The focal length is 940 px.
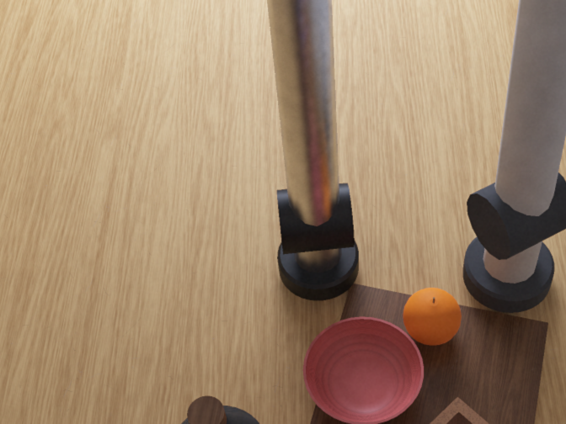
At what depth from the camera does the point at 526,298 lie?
111.6cm

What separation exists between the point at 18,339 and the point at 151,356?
172 millimetres

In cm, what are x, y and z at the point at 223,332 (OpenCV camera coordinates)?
(-7.3, 14.9, 115.7)

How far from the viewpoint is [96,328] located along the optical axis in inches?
46.23

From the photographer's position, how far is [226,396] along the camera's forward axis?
1.10 m

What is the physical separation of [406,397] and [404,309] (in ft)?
0.35

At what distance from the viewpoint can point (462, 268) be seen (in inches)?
46.40

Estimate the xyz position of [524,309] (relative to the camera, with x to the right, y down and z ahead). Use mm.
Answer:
(294, 118, 1134)

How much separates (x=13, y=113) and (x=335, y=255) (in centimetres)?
57.6

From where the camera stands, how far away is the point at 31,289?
1.22 meters

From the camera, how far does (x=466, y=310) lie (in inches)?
45.24

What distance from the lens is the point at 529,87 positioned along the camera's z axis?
0.88 m

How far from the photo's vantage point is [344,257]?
1.17 metres

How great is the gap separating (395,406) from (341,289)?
169 mm

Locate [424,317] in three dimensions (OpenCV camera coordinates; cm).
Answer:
(16.4, 12.2, 108.0)

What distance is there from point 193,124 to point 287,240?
14.05 inches

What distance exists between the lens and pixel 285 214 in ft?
3.54

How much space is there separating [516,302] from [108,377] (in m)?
0.50
